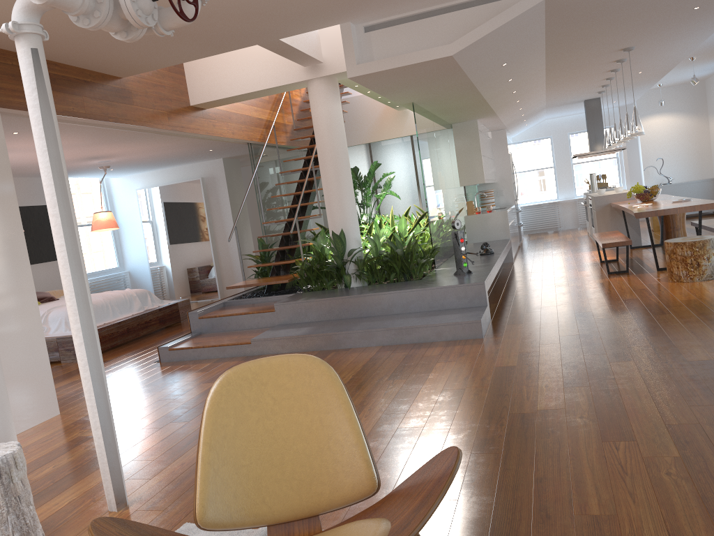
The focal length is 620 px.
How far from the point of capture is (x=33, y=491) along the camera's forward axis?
10.4 ft

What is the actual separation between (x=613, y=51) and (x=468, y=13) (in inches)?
118

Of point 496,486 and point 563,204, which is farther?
point 563,204

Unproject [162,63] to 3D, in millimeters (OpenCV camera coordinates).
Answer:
(-1733, -1813, 5498)

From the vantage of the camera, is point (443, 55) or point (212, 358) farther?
point (212, 358)

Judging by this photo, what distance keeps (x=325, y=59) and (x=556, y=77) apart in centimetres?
359

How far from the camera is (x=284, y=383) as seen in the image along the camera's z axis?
2.05 m

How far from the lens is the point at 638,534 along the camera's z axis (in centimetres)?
203

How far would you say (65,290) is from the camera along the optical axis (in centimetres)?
270

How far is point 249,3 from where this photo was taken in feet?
14.2

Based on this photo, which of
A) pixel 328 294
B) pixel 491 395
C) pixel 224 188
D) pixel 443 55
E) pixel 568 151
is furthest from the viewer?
pixel 568 151

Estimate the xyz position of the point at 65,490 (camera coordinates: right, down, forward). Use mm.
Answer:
(-1475, 1125, 3133)

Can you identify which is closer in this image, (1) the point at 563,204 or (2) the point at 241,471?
(2) the point at 241,471

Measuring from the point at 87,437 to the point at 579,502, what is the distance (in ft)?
10.0

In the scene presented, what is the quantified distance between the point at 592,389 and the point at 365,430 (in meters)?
1.29

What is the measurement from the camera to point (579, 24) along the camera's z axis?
5.58 meters

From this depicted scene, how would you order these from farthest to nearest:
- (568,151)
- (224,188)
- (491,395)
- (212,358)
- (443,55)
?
(568,151) → (224,188) → (212,358) → (443,55) → (491,395)

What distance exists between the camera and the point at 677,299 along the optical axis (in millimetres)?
5367

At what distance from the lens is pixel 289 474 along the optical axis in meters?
1.92

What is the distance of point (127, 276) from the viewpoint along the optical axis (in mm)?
11208

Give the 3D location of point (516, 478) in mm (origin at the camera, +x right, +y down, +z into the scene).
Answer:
(656, 865, 2544)

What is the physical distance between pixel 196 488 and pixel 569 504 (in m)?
1.35

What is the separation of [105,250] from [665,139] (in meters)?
11.3
